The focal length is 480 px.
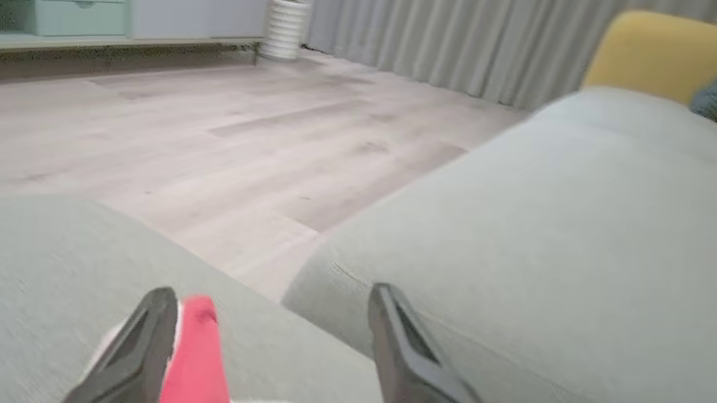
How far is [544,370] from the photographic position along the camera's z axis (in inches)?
15.91

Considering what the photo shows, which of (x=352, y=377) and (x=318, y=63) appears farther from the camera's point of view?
(x=318, y=63)

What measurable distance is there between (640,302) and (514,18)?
321.7 cm

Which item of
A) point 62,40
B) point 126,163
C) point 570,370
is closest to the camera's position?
point 570,370

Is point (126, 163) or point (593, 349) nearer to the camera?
point (593, 349)

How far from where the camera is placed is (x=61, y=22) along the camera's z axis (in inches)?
73.52

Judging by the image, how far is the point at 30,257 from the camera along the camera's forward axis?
1.008 feet

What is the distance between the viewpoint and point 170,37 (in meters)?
2.400

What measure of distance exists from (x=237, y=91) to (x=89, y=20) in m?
0.716

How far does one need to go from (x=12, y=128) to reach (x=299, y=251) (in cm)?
104.8

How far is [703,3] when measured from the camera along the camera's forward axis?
9.740ft

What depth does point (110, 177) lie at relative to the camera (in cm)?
123.9

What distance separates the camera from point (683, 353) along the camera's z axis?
1.428 feet

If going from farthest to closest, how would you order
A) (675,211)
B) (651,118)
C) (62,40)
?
(62,40)
(651,118)
(675,211)

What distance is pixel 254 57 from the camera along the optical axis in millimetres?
3199

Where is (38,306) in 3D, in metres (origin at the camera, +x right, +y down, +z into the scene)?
(-0.195, 0.063, 0.261)

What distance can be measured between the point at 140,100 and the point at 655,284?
1.893m

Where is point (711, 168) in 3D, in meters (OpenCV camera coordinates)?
(0.737, -0.064, 1.166)

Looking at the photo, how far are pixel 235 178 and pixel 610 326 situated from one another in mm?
1160

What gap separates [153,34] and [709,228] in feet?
7.558

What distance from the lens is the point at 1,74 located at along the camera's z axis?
183.6 cm

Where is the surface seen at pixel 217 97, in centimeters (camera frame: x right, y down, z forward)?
(-64.0, -47.7, 218.5)

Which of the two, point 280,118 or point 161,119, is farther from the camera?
point 280,118
